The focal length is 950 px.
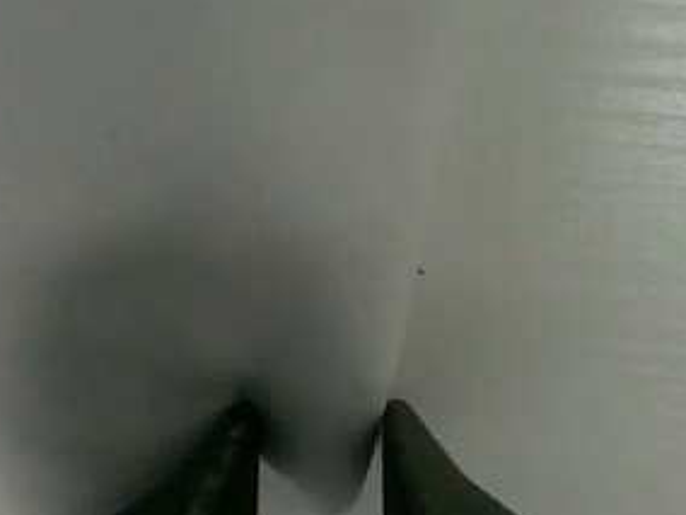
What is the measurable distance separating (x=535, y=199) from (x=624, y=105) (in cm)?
1.7

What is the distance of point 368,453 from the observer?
0.152 metres

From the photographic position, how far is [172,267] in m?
0.142

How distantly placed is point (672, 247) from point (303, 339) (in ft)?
0.179

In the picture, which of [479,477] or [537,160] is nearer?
[537,160]

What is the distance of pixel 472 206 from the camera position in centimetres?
13.2

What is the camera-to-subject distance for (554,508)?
0.153 metres

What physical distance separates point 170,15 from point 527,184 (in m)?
0.053

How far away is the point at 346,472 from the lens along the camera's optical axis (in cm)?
15.5

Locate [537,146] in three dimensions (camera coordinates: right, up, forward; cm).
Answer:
(2.6, 1.5, 12.8)

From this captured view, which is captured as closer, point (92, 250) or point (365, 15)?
point (365, 15)

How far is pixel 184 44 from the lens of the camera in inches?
4.97

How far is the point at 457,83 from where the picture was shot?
12.5cm

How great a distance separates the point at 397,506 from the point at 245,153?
52mm

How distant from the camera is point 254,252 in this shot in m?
0.139

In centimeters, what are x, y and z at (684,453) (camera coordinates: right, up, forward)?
(5.2, -3.0, 14.5)

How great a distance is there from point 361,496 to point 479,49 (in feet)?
0.249

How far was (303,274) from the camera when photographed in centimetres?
13.9

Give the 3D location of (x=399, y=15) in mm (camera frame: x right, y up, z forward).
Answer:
(7, 30, 121)

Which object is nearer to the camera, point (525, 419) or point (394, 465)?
point (394, 465)

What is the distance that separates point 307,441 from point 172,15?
0.228 feet
